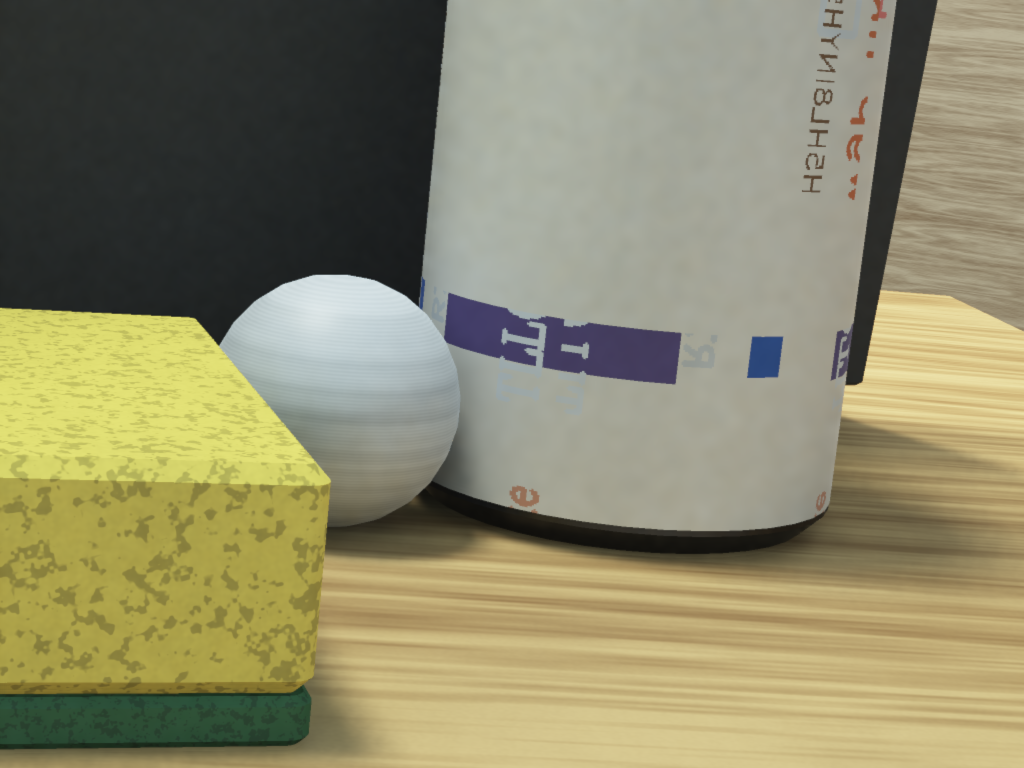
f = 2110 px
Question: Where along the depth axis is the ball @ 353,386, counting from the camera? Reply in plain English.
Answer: The ball @ 353,386 lies at roughly 0.314 m from the camera.

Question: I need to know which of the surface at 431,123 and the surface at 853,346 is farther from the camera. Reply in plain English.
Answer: Out of the surface at 431,123 and the surface at 853,346, the one further from the camera is the surface at 853,346.

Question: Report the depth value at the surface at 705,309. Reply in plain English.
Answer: Measured from the camera, the surface at 705,309 is 0.326 m away.

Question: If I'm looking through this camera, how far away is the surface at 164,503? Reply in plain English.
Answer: The surface at 164,503 is at a depth of 0.228 m.

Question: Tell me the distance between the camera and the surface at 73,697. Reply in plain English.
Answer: The range from the camera to the surface at 73,697 is 0.231 m.

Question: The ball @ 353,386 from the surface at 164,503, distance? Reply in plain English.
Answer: The estimated distance from the surface at 164,503 to the ball @ 353,386 is 0.088 m.

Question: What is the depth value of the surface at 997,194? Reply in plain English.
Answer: The depth of the surface at 997,194 is 2.666 m.

